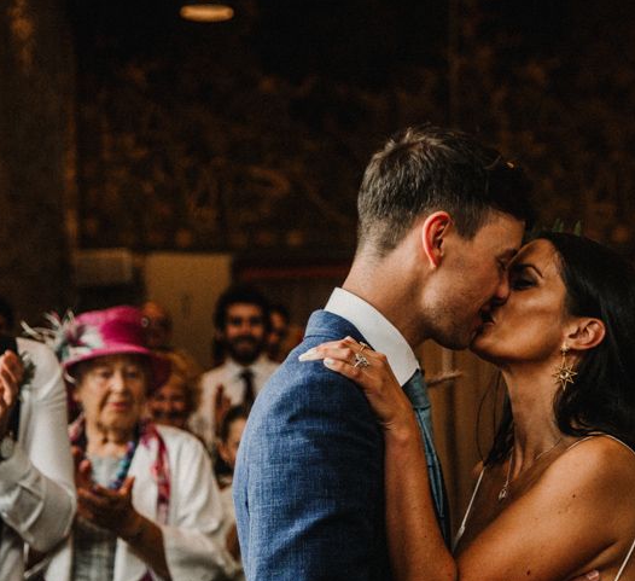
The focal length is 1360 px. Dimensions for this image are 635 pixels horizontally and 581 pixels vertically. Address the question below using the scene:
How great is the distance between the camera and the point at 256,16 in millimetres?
11159

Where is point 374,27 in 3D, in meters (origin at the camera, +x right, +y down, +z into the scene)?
(0.47, -2.15, 11.12)

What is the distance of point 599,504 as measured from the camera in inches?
82.6

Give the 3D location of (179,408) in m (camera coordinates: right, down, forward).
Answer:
(-0.56, 0.48, 5.49)

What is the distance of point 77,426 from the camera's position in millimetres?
4228

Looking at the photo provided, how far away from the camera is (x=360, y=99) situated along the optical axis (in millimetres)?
11198

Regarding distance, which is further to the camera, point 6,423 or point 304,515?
point 6,423

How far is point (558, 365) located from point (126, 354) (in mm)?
2113

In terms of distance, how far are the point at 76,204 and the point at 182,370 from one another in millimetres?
5666

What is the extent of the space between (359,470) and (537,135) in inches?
385

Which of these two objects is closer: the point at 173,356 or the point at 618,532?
the point at 618,532

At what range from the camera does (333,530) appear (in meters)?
1.79

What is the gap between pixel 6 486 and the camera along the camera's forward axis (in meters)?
2.97

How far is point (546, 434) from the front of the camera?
2.38 m

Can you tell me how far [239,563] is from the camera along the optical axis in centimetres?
418

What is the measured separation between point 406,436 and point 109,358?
245cm

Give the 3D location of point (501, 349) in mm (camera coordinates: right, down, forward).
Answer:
(315, 101, 2341)

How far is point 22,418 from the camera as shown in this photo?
3199 mm

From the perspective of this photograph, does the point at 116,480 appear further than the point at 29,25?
No

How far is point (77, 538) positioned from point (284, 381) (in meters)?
2.10

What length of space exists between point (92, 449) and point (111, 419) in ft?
0.36

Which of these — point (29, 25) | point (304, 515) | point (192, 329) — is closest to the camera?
point (304, 515)

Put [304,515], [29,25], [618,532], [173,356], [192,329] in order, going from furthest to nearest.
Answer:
[192,329] → [29,25] → [173,356] → [618,532] → [304,515]
